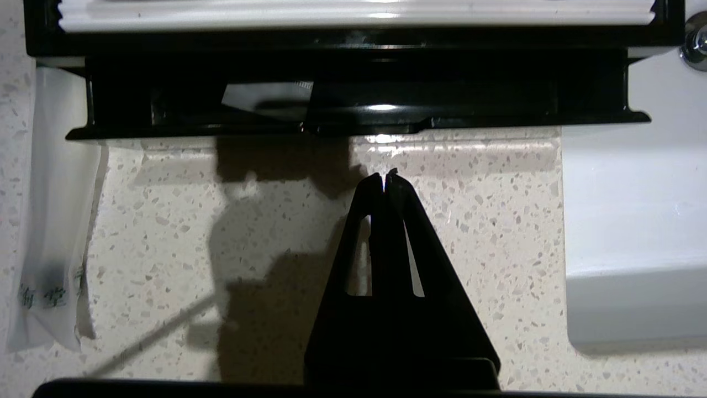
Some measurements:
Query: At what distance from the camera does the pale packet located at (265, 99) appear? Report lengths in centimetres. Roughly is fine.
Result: 17 centimetres
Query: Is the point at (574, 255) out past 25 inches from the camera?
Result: No
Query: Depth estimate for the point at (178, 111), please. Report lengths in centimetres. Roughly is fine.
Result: 17 centimetres
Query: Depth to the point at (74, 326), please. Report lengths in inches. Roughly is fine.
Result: 7 inches
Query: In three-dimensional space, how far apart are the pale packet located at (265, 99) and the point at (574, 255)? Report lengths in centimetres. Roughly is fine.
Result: 31 centimetres
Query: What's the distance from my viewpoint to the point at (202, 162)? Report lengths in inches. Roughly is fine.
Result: 7 inches
